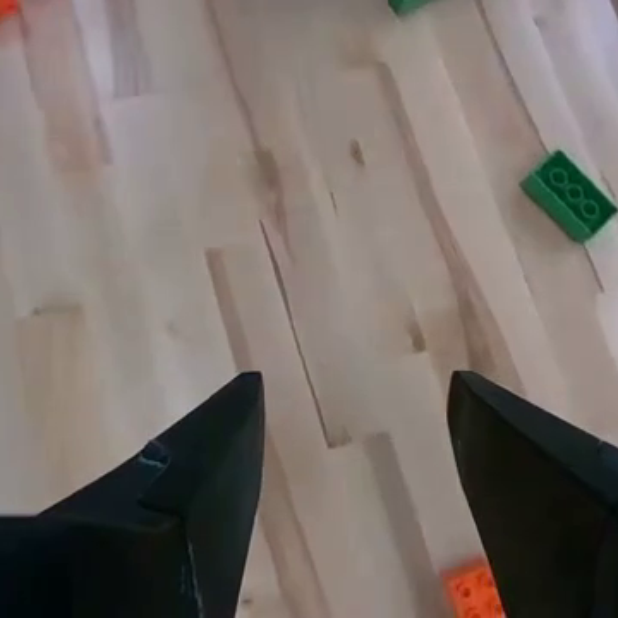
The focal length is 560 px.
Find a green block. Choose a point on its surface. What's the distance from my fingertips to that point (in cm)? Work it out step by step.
Where the fingertips would meet: at (371, 399), depth: about 10.9 cm
Green block: at (557, 186), depth: about 40.6 cm
Forward = object depth - fingertip depth = 40.6 - 10.9 = 29.7 cm
Right of the fingertips: about 16.4 cm
Down from the fingertips: about -10.4 cm
Distance = sqrt(forward^2 + right^2 + down^2) = sqrt(29.7^2 + 16.4^2 + (-10.4)^2) = 35.5 cm
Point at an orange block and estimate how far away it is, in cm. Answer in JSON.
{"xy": [469, 581], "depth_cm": 35.2}
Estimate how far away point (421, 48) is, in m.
0.440
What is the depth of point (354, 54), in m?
0.434
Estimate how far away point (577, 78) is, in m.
0.449
